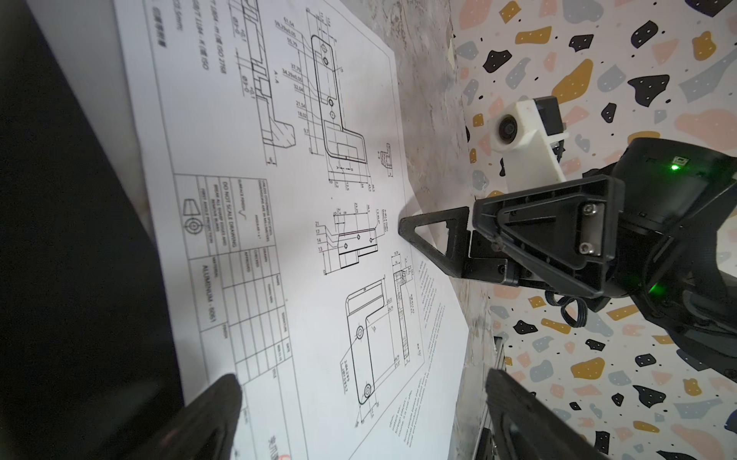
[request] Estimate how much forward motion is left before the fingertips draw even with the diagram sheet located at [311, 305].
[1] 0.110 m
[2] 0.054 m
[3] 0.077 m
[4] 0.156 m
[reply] 2
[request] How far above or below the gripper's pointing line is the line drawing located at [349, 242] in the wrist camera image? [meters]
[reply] 0.009 m up
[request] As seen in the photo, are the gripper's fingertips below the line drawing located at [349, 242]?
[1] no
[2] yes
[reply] 2
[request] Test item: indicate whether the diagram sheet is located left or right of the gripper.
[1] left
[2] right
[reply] 1
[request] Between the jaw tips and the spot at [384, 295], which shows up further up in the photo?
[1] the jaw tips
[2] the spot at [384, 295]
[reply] 2
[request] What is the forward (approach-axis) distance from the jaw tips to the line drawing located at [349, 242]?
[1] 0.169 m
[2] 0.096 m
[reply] 2
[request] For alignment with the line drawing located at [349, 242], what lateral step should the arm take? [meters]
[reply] 0.007 m to the left
